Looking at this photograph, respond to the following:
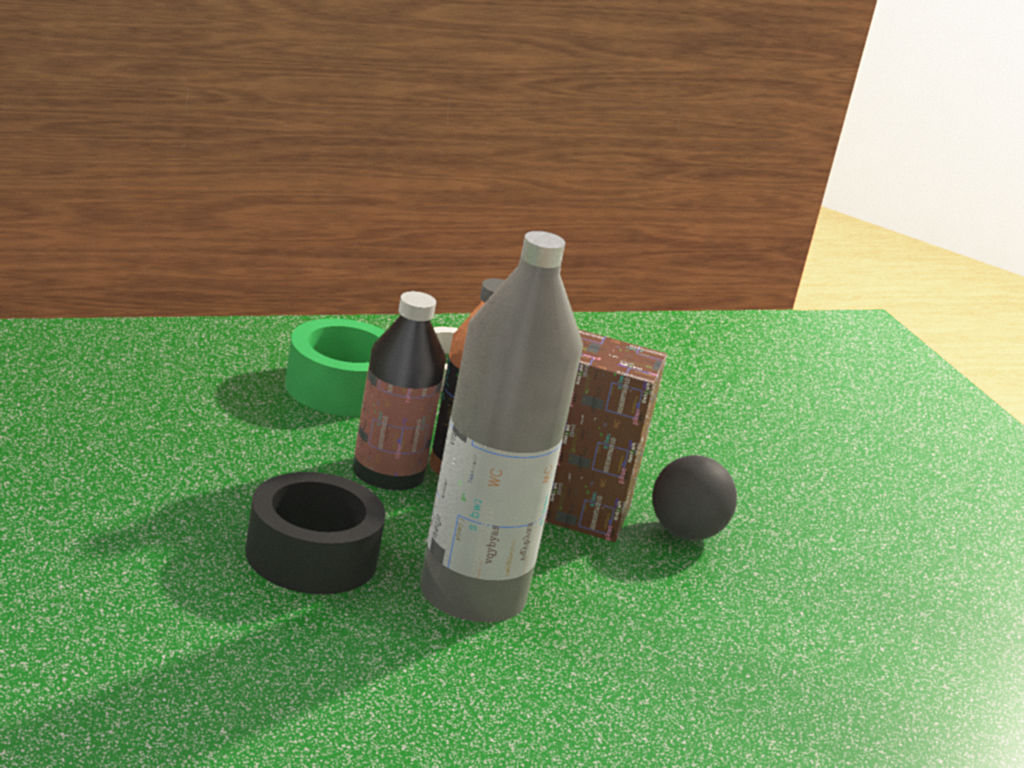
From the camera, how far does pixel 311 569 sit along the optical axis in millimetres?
1449

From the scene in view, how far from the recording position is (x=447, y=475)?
1435mm

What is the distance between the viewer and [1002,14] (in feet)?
15.062

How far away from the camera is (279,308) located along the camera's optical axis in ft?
6.916

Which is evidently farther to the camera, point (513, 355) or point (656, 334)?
point (656, 334)

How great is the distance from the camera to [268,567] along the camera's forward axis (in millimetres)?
1460

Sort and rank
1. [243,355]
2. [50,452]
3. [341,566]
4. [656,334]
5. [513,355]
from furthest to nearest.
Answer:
[656,334] > [243,355] > [50,452] > [341,566] > [513,355]

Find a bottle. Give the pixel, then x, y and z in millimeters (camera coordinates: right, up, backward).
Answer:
(503, 441), at (-6, -43, -1394)

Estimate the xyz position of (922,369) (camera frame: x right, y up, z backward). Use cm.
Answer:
(45.5, 1.6, -206.2)

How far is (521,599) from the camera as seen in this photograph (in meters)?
1.481

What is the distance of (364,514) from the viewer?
4.921ft

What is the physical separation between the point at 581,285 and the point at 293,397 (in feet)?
1.977

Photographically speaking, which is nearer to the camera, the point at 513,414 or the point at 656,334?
the point at 513,414

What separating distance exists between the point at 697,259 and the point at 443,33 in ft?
1.547

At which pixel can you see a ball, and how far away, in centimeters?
(694,497), 159.4 centimeters

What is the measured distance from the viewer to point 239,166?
2.004 metres

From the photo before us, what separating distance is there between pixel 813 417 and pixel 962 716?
1.612ft

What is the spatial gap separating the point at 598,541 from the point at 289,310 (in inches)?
25.23

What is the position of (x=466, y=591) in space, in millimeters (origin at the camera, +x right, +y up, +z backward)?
(-36, -162, -1455)
